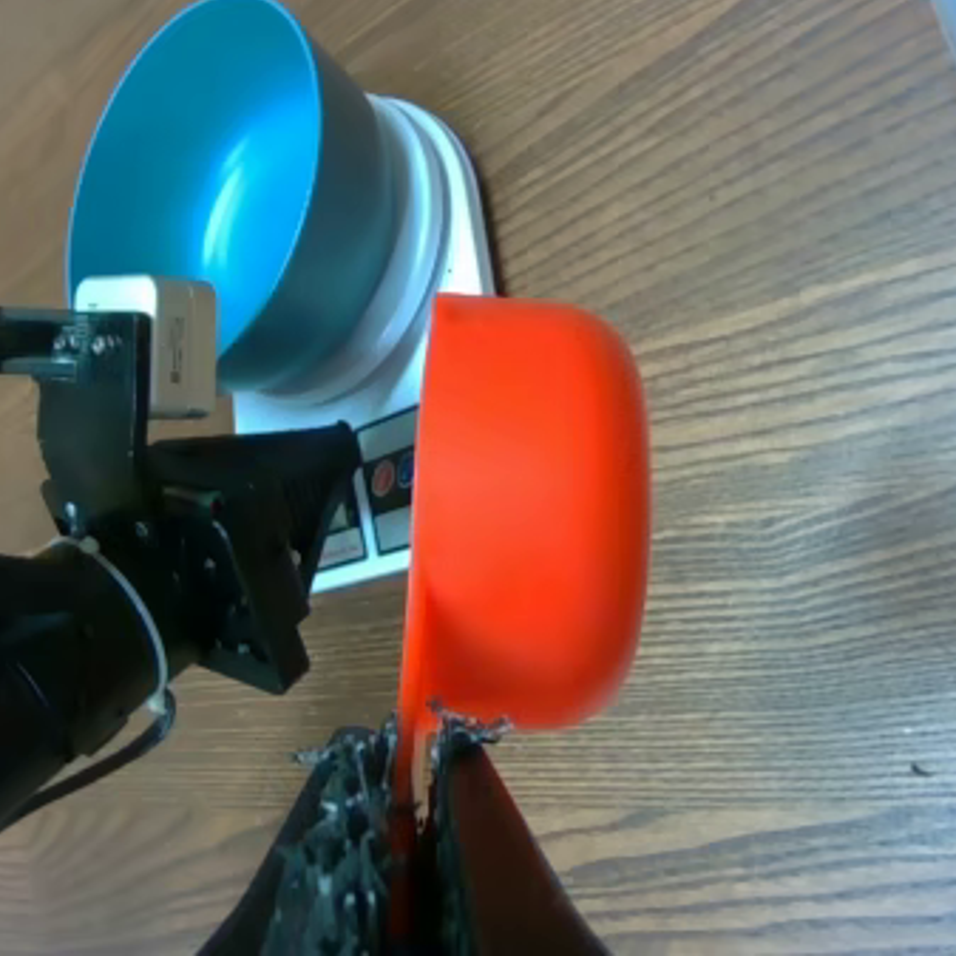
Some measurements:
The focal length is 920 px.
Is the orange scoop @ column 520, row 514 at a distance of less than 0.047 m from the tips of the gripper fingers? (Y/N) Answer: Y
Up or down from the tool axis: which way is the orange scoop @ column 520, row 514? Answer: up
